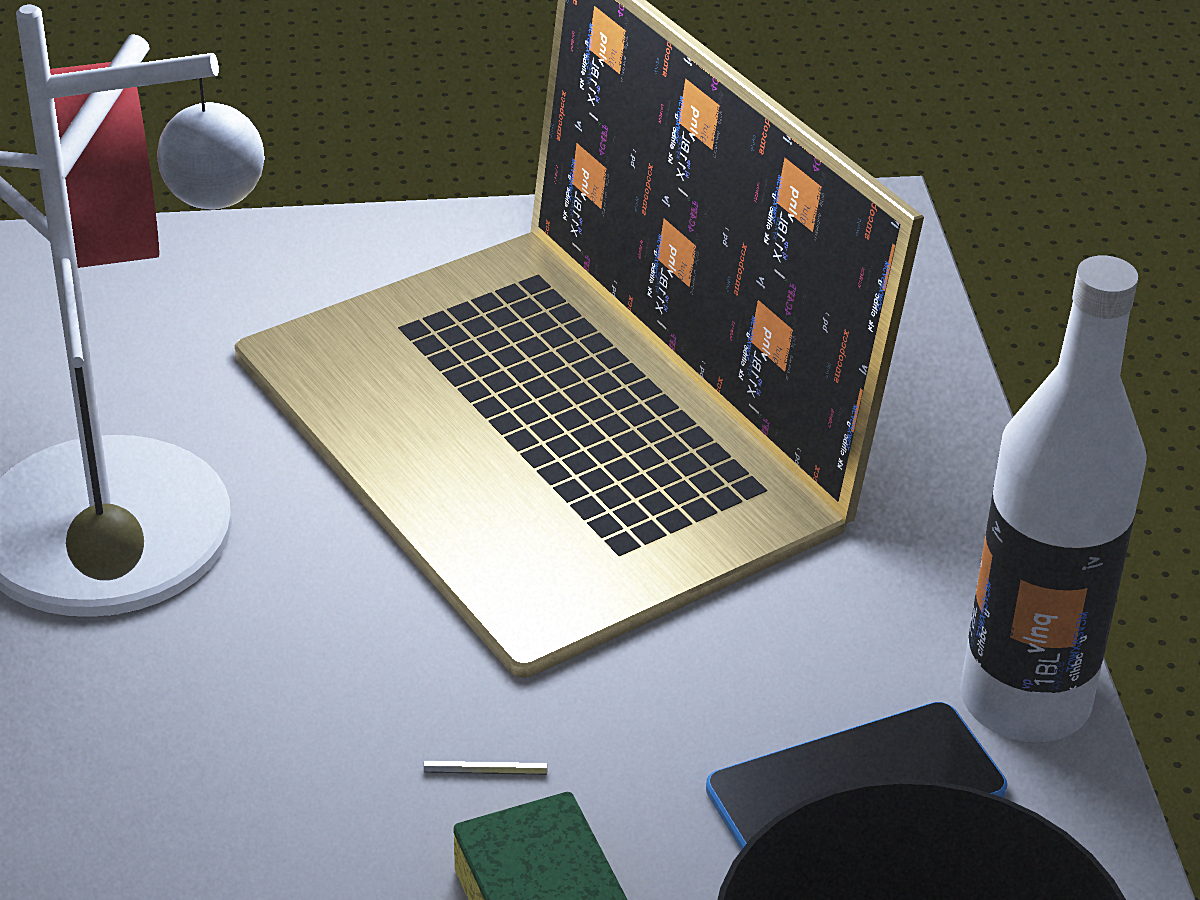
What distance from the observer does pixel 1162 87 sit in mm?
3684

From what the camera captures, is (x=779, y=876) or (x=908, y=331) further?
(x=908, y=331)

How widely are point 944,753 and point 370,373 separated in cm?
47.0

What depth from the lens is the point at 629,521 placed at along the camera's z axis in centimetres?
151.9

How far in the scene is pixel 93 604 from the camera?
4.775 ft

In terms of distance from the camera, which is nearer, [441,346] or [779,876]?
[779,876]

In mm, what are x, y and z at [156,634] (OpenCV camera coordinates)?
(-259, 108, 1455)

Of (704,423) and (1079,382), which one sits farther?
(704,423)

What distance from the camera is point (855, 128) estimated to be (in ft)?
11.753

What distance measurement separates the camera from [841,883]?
1.267 metres

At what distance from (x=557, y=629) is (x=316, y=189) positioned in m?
2.074

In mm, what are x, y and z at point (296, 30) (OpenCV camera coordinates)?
(-457, -632, 3751)

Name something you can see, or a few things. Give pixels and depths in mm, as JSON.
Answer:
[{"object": "laptop", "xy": [619, 354], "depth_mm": 1642}, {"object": "bottle", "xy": [1059, 527], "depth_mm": 1300}]

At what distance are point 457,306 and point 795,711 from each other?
16.24 inches

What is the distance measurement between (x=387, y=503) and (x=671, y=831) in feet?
0.987

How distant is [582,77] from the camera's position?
64.55 inches

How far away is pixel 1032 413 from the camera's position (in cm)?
129.2

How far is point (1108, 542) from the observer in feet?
4.305
